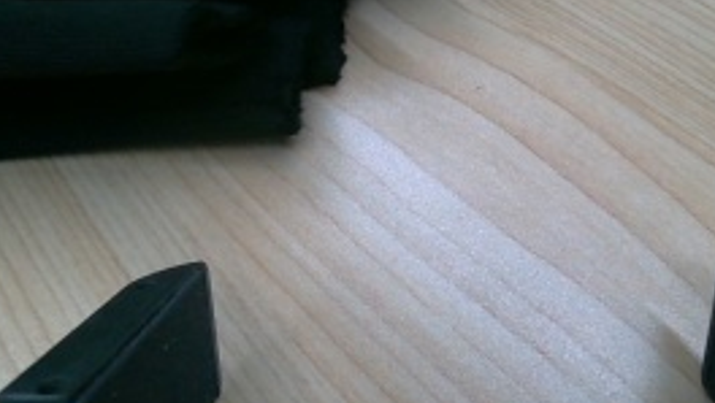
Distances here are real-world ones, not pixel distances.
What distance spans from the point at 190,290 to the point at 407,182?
0.055 metres

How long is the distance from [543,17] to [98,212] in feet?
0.360

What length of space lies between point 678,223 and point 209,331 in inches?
3.51

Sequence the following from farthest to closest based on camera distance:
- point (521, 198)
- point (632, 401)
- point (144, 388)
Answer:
point (521, 198) > point (632, 401) > point (144, 388)

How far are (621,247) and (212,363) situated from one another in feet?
0.252

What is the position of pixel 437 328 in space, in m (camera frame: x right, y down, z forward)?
(0.014, 0.023, 0.103)

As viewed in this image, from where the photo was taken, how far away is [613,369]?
0.096 m

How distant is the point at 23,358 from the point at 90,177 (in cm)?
3.9

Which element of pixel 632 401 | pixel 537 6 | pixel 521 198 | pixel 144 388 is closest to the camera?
pixel 144 388

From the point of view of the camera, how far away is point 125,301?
0.074 metres

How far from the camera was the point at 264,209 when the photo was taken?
0.119 m

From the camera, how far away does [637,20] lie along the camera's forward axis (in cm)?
14.1

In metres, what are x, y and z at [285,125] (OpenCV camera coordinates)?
(-0.015, -0.016, 0.128)

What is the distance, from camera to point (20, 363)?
0.105 m

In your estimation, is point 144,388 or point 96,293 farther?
point 96,293

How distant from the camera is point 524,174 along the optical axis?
0.119m

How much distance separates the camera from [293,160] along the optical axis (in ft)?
0.411

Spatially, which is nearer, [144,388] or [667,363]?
[144,388]

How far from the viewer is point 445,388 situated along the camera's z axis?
9.7cm

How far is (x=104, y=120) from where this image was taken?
0.429ft

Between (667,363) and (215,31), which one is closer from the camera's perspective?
(667,363)

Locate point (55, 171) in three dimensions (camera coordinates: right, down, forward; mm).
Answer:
(-62, -6, 128)
